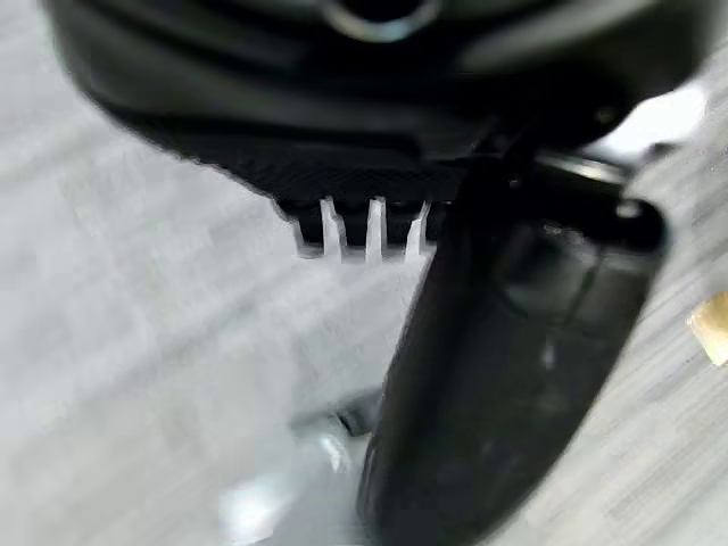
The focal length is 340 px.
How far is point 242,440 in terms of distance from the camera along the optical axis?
55.6 cm

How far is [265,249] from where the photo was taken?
62.4 cm

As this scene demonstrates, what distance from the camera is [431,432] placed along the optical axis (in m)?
0.080

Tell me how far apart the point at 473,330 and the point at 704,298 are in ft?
3.097

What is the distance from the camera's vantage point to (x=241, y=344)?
1.924ft

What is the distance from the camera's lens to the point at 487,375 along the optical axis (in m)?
0.066

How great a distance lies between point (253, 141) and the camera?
0.214 ft

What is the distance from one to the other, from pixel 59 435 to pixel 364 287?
53.3cm

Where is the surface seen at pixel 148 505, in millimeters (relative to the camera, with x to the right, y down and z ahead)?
(-353, 331, 521)

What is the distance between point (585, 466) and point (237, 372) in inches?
25.34

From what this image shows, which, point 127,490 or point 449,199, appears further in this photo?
point 127,490

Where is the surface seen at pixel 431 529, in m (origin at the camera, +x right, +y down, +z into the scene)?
(0.013, 0.062, 0.088)

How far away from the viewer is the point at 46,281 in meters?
0.570

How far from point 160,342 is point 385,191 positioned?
62.4 cm

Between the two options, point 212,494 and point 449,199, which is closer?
point 449,199

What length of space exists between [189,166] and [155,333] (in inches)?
12.10

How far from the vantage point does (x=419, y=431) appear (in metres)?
0.083

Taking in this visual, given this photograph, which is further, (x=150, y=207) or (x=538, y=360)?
(x=150, y=207)

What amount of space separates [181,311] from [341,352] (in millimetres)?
279

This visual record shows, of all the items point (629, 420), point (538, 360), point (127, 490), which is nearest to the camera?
point (538, 360)

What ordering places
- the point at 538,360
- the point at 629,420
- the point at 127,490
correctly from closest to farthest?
the point at 538,360, the point at 127,490, the point at 629,420

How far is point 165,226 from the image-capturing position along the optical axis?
0.610 metres

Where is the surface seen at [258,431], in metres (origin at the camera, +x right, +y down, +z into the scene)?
(-0.200, 0.235, 0.562)
